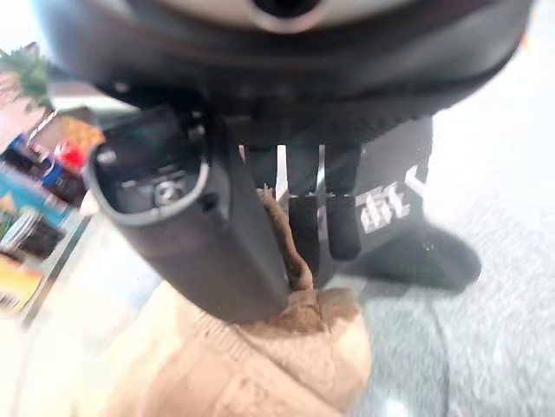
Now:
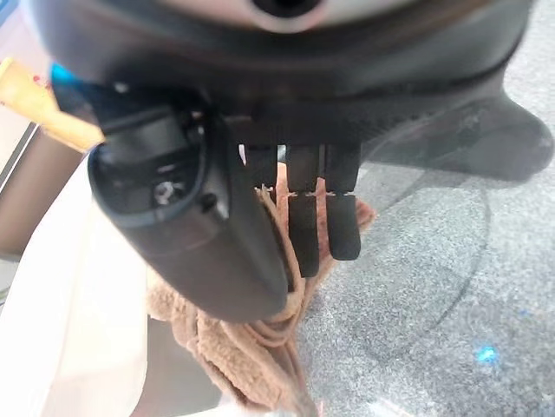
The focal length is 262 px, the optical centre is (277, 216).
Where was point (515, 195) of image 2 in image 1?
[458, 304]
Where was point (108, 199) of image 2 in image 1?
on the gripper
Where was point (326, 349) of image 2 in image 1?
out of view
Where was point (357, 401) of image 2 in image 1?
out of view
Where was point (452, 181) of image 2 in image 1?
[395, 291]
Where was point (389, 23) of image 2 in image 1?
on the gripper
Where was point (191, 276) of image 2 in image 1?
on the gripper
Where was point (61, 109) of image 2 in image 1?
moved
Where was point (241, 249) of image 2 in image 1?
on the gripper
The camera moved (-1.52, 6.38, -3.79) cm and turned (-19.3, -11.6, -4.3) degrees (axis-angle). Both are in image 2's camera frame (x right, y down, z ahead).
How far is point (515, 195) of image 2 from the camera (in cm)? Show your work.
Match in image 1: (458, 304)
Lens distortion: small
Corrected for the turn = (458, 304) rotated by (19.3, 11.6, 4.3) degrees = (528, 236)
Shift in y = 236 - 195 = 41 px
Pixels from centre = 236 - 216 = 20 px
Depth = (focal length × move down - pixels from centre × move ahead) / shift = (262 × 6.38 - 20 × (-3.79)) / 41 = (1671.56 - (-75.8)) / 41 = 1747.36 / 41 = 42.6 cm
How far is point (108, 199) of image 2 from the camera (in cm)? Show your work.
Match in image 1: it moves with the camera, so can't triangulate
Depth ≈ 5.5 cm
